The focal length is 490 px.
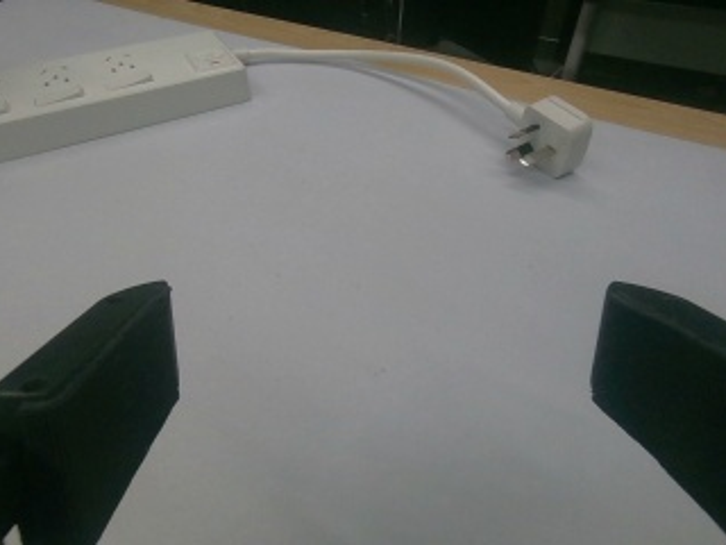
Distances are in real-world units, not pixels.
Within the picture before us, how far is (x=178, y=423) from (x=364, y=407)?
68 mm

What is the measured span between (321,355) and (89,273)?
0.122m

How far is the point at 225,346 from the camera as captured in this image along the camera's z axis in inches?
7.83

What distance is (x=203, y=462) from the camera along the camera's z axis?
0.538 ft

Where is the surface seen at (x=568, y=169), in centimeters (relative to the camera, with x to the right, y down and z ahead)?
(11.3, -5.7, 28.0)

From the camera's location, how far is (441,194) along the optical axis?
0.904 feet

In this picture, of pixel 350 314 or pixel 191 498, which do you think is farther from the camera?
pixel 350 314

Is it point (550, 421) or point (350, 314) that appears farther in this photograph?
point (350, 314)

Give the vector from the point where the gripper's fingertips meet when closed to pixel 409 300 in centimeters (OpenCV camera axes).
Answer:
(1.9, 0.6, 10.6)

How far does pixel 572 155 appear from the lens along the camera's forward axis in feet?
0.898

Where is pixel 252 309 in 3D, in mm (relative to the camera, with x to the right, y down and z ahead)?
(-48, 16, 213)

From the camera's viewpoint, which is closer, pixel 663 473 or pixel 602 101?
pixel 663 473

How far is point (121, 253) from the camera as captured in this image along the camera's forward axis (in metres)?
0.236

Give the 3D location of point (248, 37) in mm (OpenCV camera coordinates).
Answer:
(-108, -220, 453)

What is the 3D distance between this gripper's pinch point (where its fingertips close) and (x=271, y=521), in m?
0.087

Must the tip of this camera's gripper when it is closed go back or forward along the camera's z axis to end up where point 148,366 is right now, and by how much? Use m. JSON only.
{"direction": "back", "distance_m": 0.038}

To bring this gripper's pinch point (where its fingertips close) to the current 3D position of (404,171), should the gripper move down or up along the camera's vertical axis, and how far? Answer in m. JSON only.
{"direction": "up", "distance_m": 0.065}

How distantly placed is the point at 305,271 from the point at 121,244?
9.7 cm

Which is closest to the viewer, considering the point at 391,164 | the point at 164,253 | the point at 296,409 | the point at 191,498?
the point at 191,498

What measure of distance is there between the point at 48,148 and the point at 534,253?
0.300 metres

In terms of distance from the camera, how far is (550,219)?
26.1 cm

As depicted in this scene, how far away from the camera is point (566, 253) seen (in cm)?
24.2

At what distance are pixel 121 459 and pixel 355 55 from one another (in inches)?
14.72

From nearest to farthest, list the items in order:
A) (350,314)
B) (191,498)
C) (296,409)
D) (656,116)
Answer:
1. (191,498)
2. (296,409)
3. (350,314)
4. (656,116)

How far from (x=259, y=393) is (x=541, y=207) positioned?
17.6 centimetres

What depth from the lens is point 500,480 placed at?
164 mm

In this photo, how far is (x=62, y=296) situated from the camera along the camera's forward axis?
0.215 m
